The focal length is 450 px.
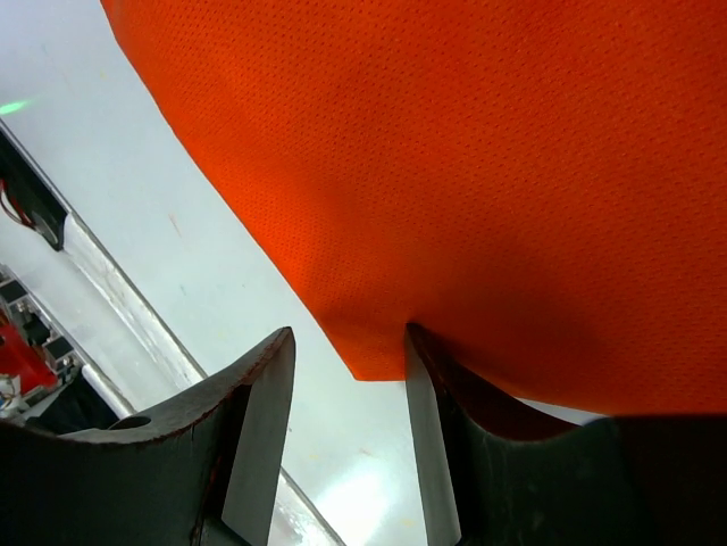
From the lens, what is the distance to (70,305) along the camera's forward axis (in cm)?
55.0

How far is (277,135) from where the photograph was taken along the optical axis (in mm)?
121

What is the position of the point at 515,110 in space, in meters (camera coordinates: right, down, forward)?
(0.030, -0.033, 0.089)

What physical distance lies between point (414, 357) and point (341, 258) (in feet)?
0.133

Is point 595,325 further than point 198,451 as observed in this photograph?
Yes

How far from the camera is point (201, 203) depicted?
19.9 cm

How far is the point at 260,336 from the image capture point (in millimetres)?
239

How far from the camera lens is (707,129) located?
0.245ft

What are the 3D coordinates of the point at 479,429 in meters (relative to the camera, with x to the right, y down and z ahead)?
(0.017, 0.023, 0.066)

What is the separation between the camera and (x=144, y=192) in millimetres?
229

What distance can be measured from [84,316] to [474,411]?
1.907 feet

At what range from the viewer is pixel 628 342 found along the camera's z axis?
10.6 centimetres

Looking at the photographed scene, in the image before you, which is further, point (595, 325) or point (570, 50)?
point (595, 325)

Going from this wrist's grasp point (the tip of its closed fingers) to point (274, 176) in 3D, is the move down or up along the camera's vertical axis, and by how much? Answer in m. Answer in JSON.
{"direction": "up", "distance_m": 0.049}

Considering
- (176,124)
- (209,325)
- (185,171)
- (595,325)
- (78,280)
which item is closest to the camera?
(595,325)

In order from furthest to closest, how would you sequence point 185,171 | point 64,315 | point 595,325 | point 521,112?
point 64,315
point 185,171
point 595,325
point 521,112

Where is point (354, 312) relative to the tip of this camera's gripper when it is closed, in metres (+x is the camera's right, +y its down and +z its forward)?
(0.001, -0.007, 0.005)

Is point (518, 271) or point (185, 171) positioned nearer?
point (518, 271)

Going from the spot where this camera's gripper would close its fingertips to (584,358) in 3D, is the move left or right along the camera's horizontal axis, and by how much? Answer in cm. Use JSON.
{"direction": "right", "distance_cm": 6.2}

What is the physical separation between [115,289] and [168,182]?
0.196 meters

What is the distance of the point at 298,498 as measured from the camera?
0.368 meters

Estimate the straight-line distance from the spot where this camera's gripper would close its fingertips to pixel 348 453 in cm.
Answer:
13.4

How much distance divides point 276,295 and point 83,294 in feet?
1.200

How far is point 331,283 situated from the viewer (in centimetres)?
15.1

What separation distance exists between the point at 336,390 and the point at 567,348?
0.418ft

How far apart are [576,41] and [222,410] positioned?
0.091 m

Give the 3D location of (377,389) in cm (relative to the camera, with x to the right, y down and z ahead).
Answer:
(0.5, 4.9, 19.5)
